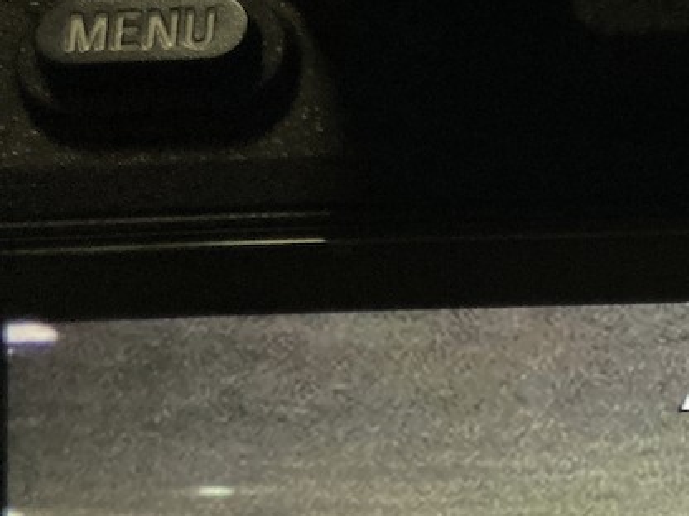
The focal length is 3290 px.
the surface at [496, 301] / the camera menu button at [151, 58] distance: 1 in.
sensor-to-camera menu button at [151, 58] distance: 7 in.
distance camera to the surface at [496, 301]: 7 in.
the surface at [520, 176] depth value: 7 in.
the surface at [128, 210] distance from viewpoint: 7 in.
